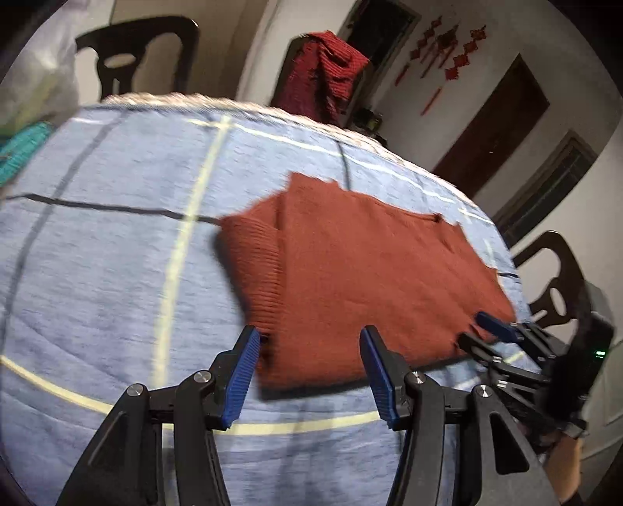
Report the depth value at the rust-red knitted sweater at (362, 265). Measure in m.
0.202 m.
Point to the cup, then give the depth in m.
I can't tell, because I don't see any cup.
